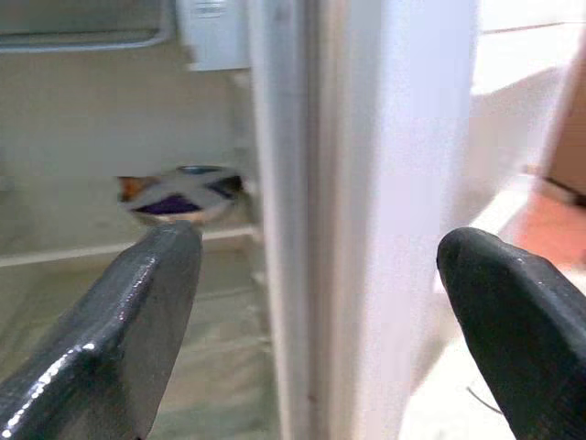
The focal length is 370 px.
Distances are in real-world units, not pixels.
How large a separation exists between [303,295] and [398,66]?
0.178 m

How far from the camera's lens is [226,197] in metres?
0.456

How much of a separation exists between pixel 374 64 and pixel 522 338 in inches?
6.48

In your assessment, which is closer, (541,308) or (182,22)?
(541,308)

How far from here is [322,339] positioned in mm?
307

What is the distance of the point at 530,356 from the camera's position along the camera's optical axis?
6.6 centimetres

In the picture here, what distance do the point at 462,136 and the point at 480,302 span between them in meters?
0.154

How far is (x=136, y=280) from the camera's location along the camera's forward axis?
67 mm

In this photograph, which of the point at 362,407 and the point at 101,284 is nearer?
the point at 101,284

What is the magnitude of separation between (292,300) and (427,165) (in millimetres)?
146

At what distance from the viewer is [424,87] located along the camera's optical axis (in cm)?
19.8

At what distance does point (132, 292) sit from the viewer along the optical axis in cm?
6.4

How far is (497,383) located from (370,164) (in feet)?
0.537

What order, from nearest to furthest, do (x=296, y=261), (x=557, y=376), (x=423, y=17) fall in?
(x=557, y=376), (x=423, y=17), (x=296, y=261)

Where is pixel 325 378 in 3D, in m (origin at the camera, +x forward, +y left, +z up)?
(0.331, -0.031, -0.146)

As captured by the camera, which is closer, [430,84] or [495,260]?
[495,260]

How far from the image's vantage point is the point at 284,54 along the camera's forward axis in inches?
8.74

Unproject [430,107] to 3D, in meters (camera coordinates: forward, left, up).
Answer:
(0.202, -0.077, 0.060)

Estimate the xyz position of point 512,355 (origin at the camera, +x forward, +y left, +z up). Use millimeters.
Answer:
(71, -43, -27)

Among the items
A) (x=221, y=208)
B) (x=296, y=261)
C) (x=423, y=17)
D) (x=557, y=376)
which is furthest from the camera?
(x=221, y=208)

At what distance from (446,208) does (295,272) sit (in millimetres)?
118

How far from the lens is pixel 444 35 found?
0.182 metres

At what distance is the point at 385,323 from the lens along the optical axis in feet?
0.947
